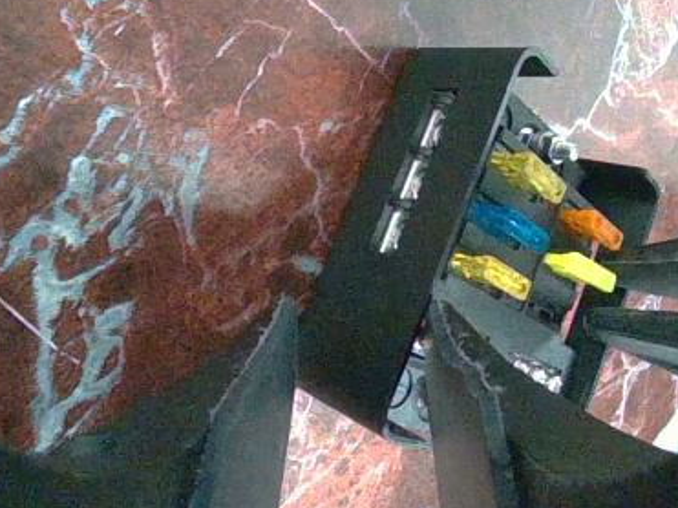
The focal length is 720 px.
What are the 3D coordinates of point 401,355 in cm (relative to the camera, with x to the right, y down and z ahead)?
(1.2, 2.0, 14.0)

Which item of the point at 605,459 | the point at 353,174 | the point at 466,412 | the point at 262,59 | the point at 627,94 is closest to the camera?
the point at 605,459

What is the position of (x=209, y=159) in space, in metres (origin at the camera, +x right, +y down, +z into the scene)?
(-0.025, -0.018, 0.140)

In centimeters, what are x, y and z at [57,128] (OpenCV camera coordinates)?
(-4.7, -2.1, 11.9)

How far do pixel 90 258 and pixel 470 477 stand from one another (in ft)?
0.248

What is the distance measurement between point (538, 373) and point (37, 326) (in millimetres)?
122

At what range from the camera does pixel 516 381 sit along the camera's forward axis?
0.100 meters

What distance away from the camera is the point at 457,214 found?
14.3cm

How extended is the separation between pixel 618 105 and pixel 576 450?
195 mm

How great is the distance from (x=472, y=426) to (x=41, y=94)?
0.085m

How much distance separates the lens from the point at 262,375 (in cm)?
11.1

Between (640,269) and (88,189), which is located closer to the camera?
(88,189)

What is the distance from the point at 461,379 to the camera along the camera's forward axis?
10.3 centimetres

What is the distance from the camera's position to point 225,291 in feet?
0.489

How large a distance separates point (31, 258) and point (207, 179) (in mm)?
35

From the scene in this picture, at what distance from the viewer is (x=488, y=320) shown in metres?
0.168

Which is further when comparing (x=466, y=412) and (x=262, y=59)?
(x=262, y=59)

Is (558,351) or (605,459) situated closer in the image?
(605,459)

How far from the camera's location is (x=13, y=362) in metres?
0.123

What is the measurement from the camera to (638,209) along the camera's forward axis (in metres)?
0.205

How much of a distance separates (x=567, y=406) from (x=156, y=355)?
8.2 cm

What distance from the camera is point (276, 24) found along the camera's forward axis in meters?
0.143

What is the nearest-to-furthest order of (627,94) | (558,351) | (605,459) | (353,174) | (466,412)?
(605,459) → (466,412) → (353,174) → (558,351) → (627,94)
